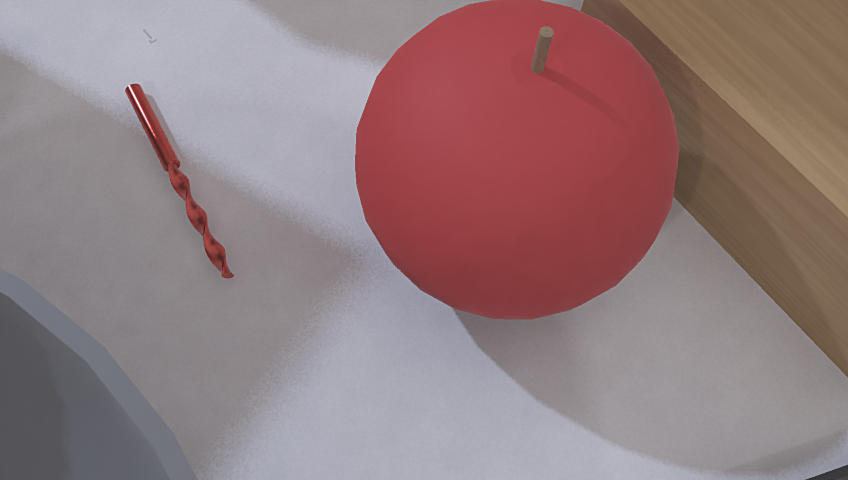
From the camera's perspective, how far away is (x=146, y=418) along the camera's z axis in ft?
0.353

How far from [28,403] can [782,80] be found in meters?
0.172

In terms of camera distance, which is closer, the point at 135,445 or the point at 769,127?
the point at 135,445

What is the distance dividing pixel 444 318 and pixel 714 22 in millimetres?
96

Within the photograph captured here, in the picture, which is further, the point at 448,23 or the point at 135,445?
the point at 448,23

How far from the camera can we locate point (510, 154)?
0.477 feet

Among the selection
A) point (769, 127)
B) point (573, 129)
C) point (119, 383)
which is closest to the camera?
point (119, 383)

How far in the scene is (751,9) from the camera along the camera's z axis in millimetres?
192

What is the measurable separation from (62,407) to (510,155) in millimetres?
91

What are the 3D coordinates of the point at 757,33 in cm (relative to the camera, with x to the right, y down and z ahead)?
(7.9, -4.9, 18.8)

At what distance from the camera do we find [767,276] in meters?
0.199

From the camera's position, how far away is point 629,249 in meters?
0.158

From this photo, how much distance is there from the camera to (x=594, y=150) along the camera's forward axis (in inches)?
5.78

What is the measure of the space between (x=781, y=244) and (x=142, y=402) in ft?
0.487

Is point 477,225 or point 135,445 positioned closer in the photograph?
point 135,445

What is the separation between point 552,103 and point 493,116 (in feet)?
0.037

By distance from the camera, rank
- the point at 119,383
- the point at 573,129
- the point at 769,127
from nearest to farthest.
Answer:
the point at 119,383
the point at 573,129
the point at 769,127

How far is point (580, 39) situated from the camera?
0.155 m

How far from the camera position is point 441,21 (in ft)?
0.544

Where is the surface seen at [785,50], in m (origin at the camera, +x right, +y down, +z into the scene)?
(0.085, -0.044, 0.186)

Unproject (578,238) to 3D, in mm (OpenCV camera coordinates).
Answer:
(29, 0, 150)

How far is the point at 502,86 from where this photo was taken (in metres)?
0.148

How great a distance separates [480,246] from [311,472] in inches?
2.70
